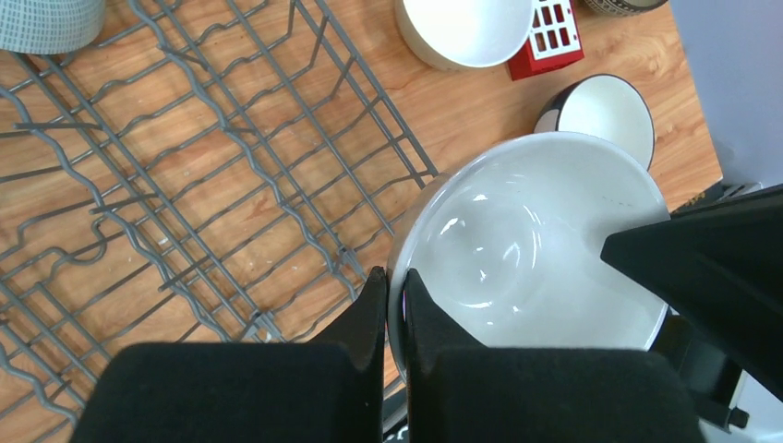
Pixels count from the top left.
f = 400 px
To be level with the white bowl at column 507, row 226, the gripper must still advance 3.6 cm.
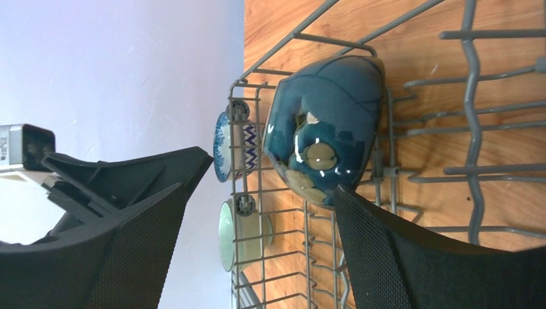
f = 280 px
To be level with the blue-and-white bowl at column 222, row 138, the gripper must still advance 27.4 cm.
